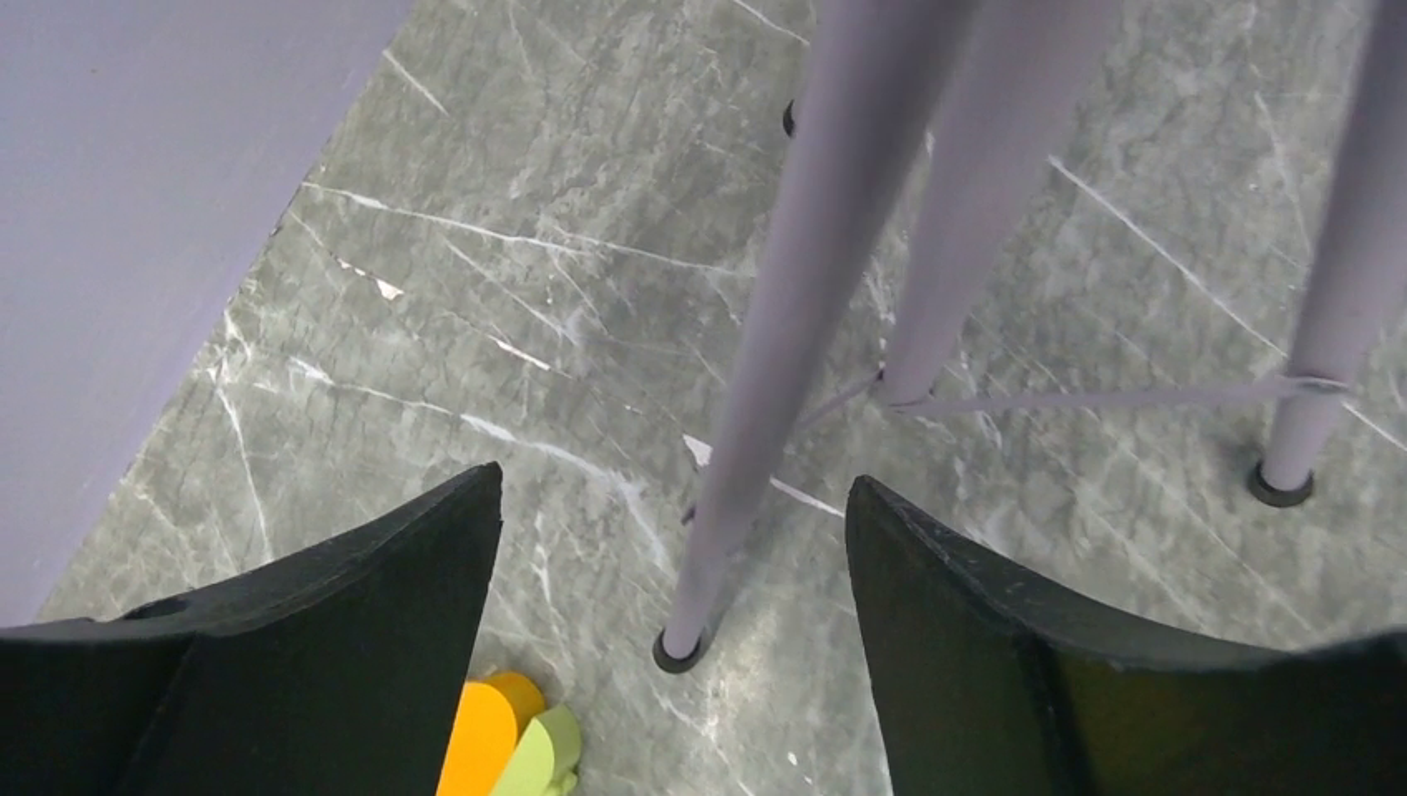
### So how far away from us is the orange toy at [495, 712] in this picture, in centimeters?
approximately 29.3 cm

